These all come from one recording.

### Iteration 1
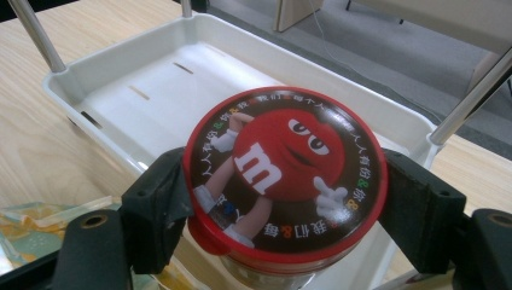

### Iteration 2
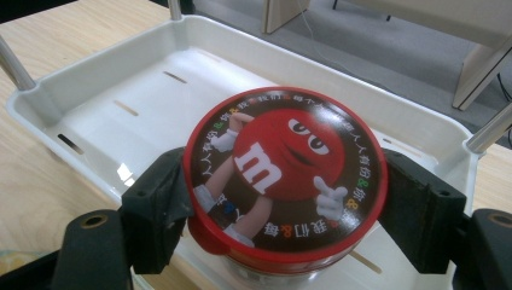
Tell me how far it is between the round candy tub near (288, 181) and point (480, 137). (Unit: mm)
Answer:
184 mm
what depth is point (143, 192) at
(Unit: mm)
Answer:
66 mm
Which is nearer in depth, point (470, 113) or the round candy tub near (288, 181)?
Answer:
The round candy tub near (288, 181)
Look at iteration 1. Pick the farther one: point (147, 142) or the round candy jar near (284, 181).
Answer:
Point (147, 142)
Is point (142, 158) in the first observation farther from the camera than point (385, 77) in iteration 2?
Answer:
No
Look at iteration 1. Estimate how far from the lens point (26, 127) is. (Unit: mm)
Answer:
292 mm
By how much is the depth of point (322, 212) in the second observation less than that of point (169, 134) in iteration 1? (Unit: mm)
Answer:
177 mm
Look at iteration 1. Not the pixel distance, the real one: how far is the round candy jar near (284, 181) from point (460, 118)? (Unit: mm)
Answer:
194 mm
